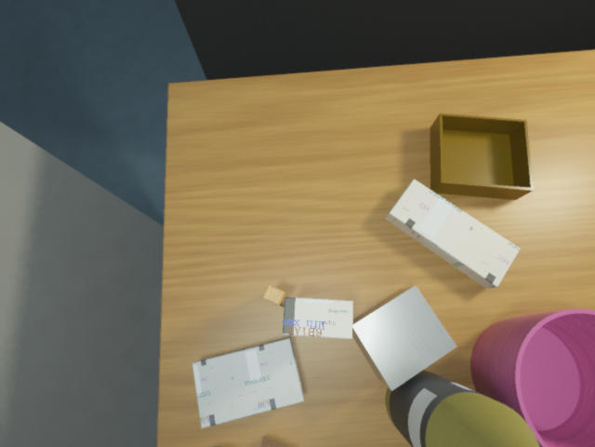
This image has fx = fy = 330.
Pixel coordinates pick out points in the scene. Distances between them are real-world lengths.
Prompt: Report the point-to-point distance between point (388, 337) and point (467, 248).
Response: about 130 millimeters

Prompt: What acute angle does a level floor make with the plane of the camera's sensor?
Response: about 16°

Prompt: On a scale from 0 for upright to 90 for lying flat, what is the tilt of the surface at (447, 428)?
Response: about 27°

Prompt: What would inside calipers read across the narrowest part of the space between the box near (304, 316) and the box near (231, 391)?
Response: about 7 millimeters

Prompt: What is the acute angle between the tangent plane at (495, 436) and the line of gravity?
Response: about 27°

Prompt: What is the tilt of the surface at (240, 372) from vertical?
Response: about 90°

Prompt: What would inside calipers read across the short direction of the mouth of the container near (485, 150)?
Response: about 79 millimeters

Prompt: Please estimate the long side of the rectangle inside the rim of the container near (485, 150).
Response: about 90 millimeters

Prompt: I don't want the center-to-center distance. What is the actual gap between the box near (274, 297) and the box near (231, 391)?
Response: about 30 millimeters

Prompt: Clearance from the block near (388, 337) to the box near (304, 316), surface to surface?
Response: about 8 millimeters

